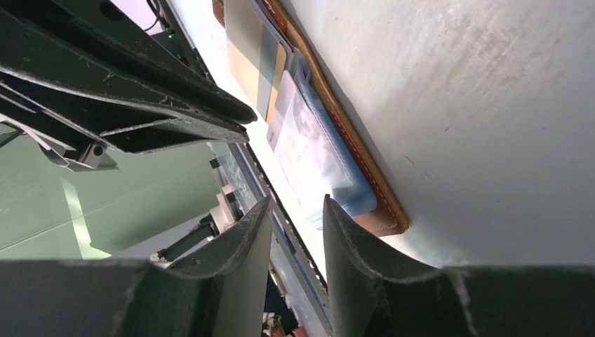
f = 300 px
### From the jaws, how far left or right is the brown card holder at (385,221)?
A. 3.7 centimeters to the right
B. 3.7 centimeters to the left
A.

